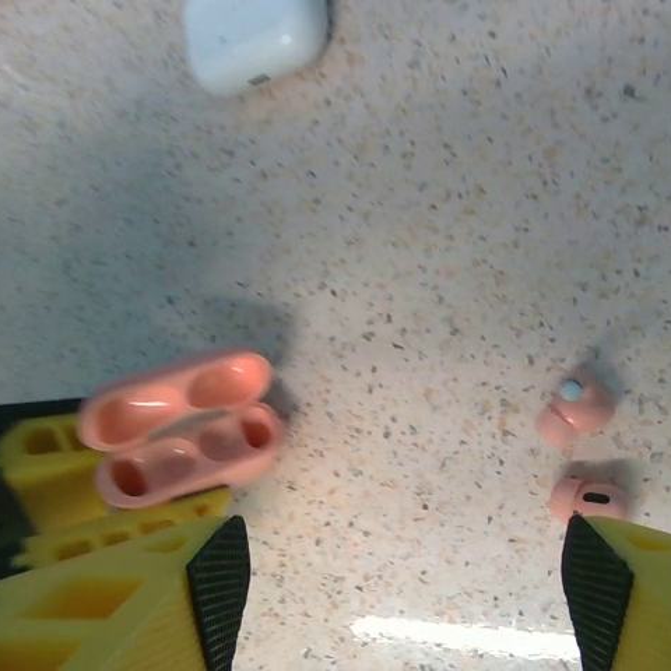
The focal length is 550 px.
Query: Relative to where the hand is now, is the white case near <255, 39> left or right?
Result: left
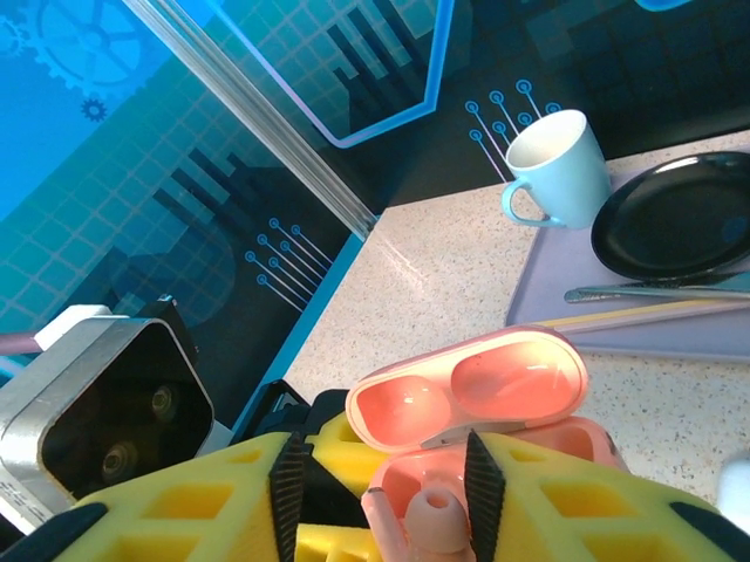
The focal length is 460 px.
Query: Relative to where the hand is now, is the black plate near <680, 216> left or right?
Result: right
